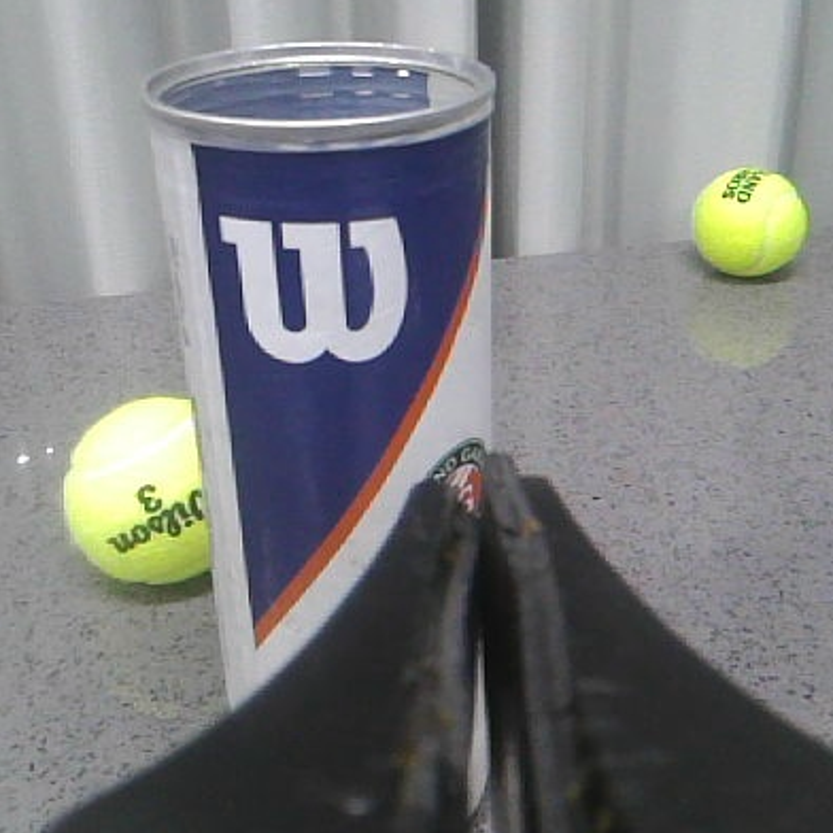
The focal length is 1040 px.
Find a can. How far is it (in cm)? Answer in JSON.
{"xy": [319, 164], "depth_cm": 19.1}
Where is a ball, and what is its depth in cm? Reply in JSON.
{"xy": [130, 485], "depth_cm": 35.3}
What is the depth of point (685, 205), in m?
0.71
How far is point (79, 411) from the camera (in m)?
0.49
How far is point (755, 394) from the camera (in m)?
0.51
